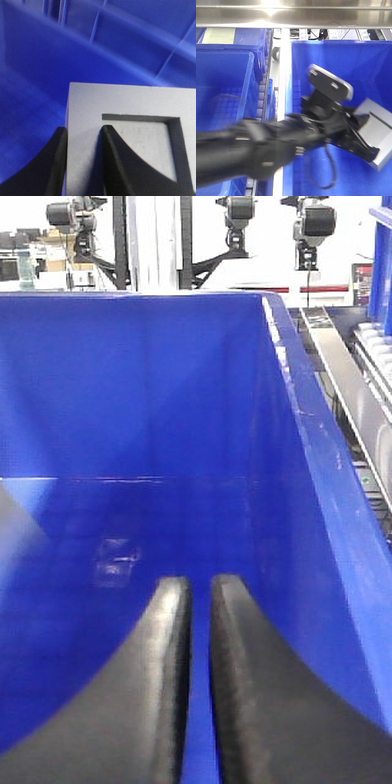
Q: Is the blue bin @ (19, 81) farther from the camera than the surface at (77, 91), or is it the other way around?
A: Looks like the blue bin @ (19, 81).
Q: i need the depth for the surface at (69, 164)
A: Approximately 0.109 meters.
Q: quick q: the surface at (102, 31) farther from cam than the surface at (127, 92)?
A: Yes
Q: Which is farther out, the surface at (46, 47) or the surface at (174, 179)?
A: The farther one is the surface at (46, 47).
